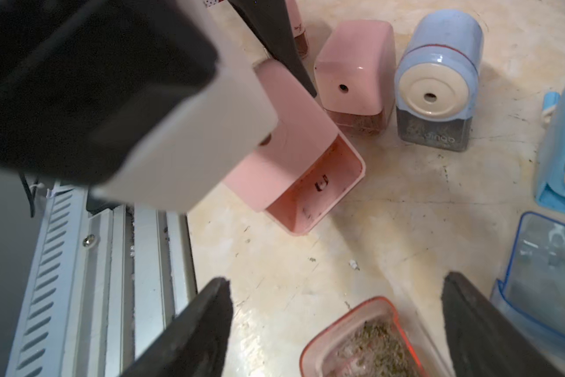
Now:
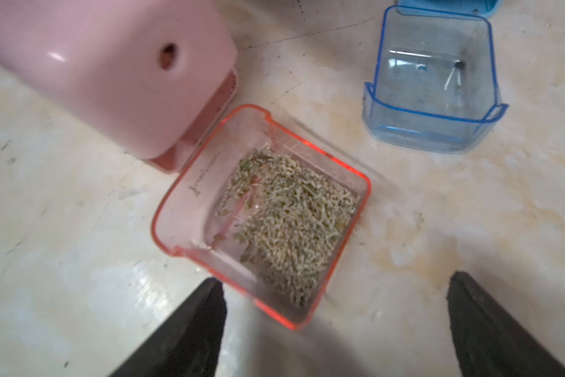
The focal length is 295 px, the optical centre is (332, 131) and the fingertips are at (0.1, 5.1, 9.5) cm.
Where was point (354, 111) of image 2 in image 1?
[483, 285]
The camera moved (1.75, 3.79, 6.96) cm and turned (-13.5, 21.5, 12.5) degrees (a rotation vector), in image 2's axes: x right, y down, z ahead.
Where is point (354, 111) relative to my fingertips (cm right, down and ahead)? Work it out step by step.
In image 1: (483, 285)
Lens distortion: small, but non-square pixels can throw off triangulation
Depth ≈ 15.4 cm
Right of the camera = (x − centre x) × depth / focal length = (354 − 332) × 15.4 / 295 = 1.1 cm
Down from the camera = (y − centre y) × depth / focal length = (111 − 131) × 15.4 / 295 = -1.0 cm
Offset = (right, down, depth) − fingertips = (1.1, -1.0, 15.4) − (0.1, 5.1, 9.5) = (1.0, -6.1, 5.9) cm
Between the fingers? no
